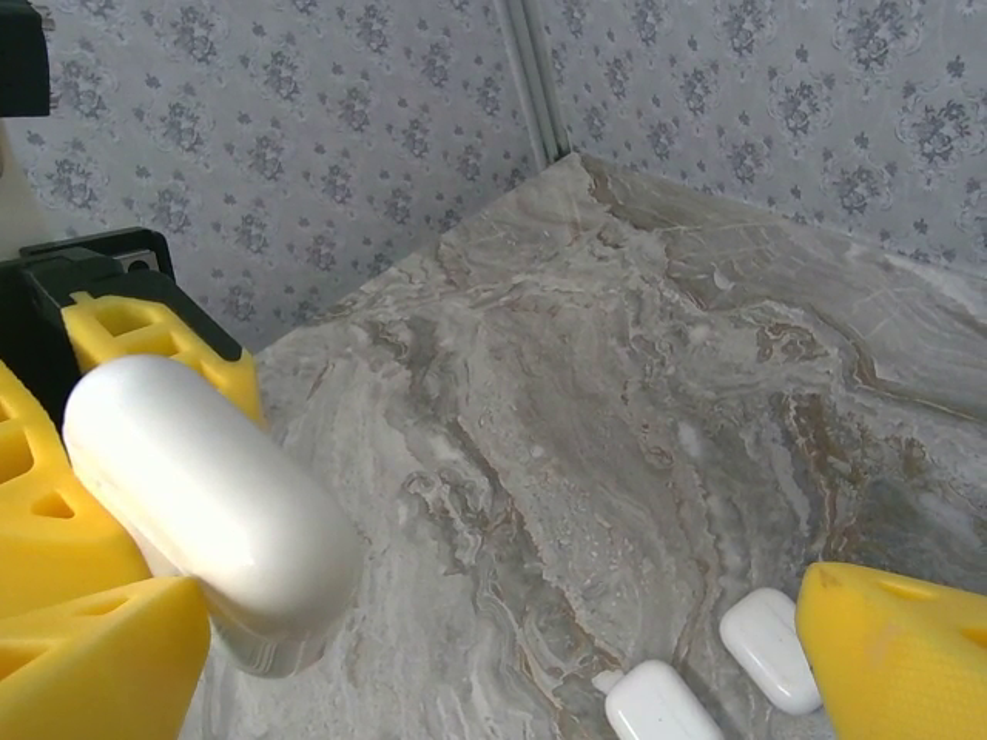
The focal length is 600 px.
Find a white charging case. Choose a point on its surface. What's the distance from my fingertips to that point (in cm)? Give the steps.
Where the fingertips would meet: at (502, 598), depth ≈ 9.3 cm
White charging case: at (218, 507), depth ≈ 8.8 cm
Forward = object depth − fingertip depth = 8.8 − 9.3 = -0.5 cm
Right of the fingertips ≈ -4.2 cm
Down from the fingertips ≈ -1.5 cm
Distance = √(forward² + right² + down²) = √((-0.5)² + (-4.2)² + (-1.5)²) = 4.5 cm
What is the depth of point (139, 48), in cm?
55.9
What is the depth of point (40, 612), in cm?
7.8
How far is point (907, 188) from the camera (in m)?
0.49
